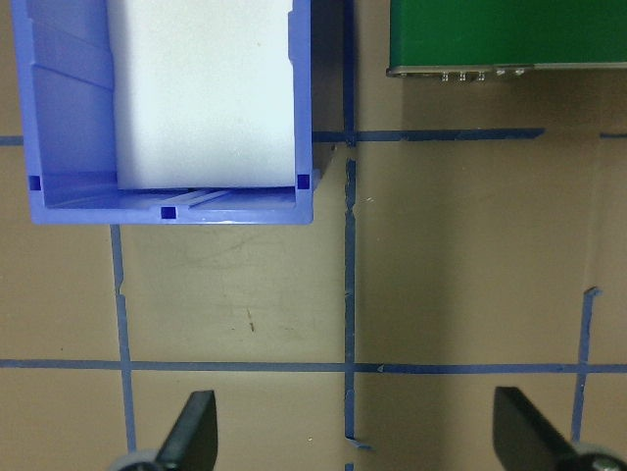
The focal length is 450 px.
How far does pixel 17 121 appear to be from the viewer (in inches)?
17.85

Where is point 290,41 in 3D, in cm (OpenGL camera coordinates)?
(-1.8, 12.6, -29.5)

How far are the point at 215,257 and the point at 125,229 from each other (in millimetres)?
96

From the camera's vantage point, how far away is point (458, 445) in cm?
48.9

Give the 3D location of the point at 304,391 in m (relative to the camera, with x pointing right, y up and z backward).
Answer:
(-0.014, -0.167, -0.488)

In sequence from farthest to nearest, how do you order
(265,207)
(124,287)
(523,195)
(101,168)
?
(124,287) > (523,195) > (101,168) > (265,207)

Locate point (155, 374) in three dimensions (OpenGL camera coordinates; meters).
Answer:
(-0.177, -0.151, -0.494)

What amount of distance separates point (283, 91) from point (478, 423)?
1.293ft

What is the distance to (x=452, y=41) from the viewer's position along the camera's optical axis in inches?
13.90

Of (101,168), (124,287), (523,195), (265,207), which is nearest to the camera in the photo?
(265,207)

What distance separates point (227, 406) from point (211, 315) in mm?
105

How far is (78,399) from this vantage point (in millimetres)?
505

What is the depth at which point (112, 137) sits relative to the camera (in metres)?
0.415

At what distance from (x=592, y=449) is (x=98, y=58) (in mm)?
618

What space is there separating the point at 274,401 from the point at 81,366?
21.7 cm

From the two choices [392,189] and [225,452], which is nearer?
[392,189]

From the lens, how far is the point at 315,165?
445 millimetres

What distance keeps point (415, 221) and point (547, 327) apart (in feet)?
0.571

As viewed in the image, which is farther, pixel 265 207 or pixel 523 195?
pixel 523 195

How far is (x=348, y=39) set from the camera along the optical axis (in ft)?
1.391

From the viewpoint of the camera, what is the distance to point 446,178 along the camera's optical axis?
442mm

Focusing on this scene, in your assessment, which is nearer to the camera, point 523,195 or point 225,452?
point 523,195

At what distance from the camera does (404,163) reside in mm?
441
